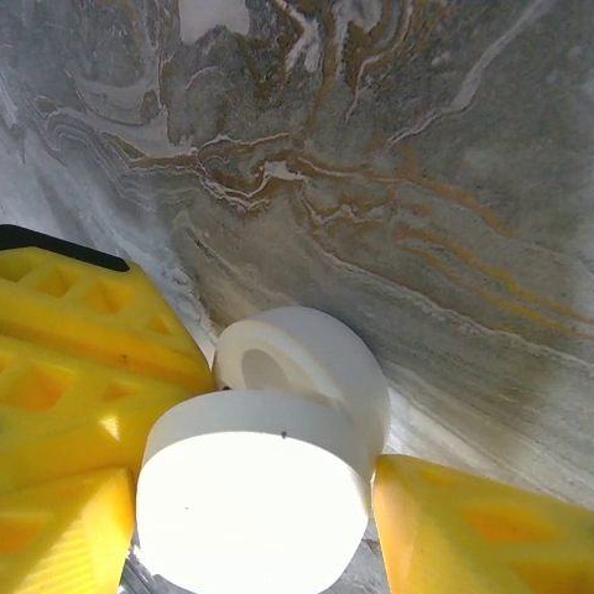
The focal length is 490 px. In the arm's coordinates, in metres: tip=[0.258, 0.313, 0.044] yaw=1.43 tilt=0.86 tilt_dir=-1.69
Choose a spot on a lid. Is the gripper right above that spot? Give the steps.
Lid: at (256, 494)
Spot straight below the gripper: (250, 480)
Error right in the picture ≈ 0.010 m
Error up in the picture ≈ 0.010 m (measured parallel to the ground, though from here the point appears below the landing spot)
Picture right, in the arm's axes = (cos(yaw), sin(yaw)) = (cos(1.43), sin(1.43)) = (0.140, 0.990)
Picture up, in the arm's axes = (-sin(yaw), cos(yaw)) = (-0.990, 0.140)
Move = error right × picture right + error up × picture up = 0.010 × (0.140, 0.990) + 0.010 × (-0.990, 0.140) = (-0.009, 0.011) m
Goal = tip + move = (0.258, 0.313) + (-0.009, 0.011) = (0.249, 0.324) m
Distance to move = √((-0.009)² + 0.011²) = 0.014 m
Lined up (within 0.02 m)? 0.014 < 0.02, so yes
